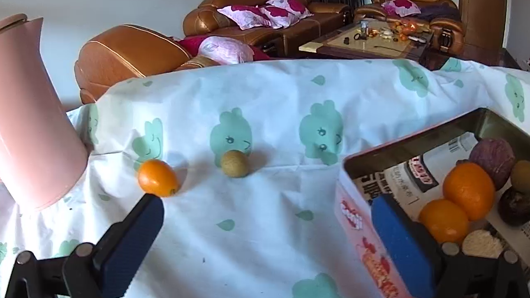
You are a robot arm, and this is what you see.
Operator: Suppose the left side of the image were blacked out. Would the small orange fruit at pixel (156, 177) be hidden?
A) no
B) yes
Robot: B) yes
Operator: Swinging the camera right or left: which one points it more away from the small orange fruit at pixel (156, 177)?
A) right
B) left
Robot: A) right
